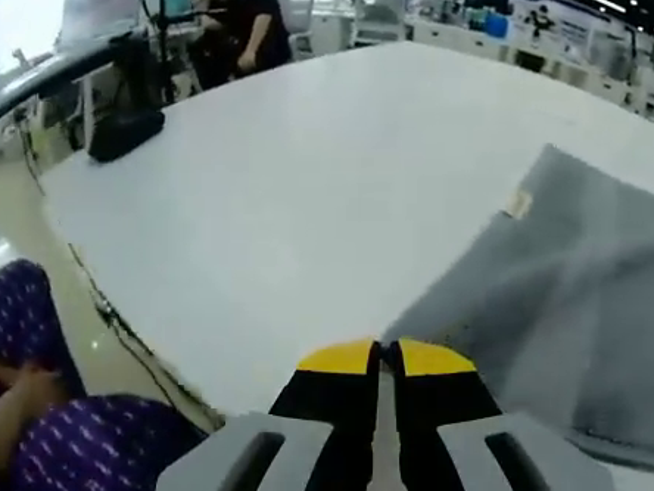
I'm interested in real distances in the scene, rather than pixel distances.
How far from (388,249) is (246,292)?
8.4 centimetres

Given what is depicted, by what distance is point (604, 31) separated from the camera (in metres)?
2.860

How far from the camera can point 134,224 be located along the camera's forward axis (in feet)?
0.649

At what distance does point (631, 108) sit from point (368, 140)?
3.180 meters

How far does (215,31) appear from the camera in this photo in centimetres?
146.8

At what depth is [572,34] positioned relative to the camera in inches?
130.17

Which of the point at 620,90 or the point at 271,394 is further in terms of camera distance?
the point at 620,90

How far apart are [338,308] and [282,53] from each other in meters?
1.832

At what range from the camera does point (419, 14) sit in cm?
437.6

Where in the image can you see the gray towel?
(632,308)

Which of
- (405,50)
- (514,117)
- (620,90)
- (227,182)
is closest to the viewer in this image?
(227,182)

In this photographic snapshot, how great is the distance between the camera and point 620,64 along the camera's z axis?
168.9 cm

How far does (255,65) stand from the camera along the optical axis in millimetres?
1490

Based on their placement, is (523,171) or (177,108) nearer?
(523,171)

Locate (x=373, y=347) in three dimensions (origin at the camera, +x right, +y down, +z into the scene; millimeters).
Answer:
(15, 37, 107)

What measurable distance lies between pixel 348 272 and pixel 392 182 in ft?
0.322

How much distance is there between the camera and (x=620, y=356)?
0.098m

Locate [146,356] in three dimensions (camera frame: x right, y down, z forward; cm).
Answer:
(-8.9, 5.5, 12.7)
